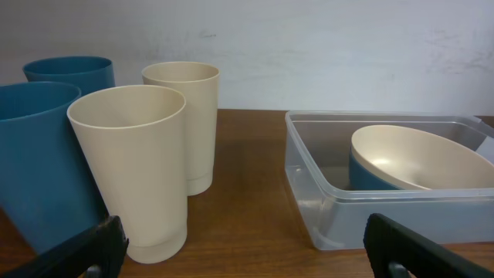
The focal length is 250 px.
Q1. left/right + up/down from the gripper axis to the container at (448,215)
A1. Right by 0.211 m and down by 0.113 m.

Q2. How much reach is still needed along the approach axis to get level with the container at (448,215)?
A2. 0.128 m.

